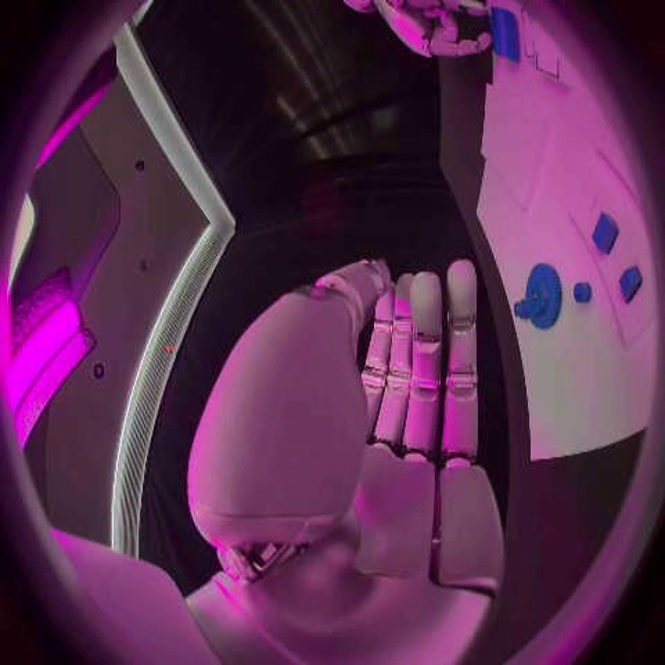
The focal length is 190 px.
| the surface at <388, 166> ↔ the surface at <265, 256> distance | 0.98 meters. |
| farther from viewpoint the surface at <216, 241> vs the surface at <184, 227> | The surface at <216, 241>. |
| the surface at <388, 166> distance from lens | 1.06 meters. |
| distance from the surface at <320, 198> to the surface at <309, 254> | 0.47 meters. |
| farther target (the surface at <223, 301>, the surface at <309, 254>) | The surface at <223, 301>. |
| measured depth of the surface at <320, 198> | 1.26 meters. |
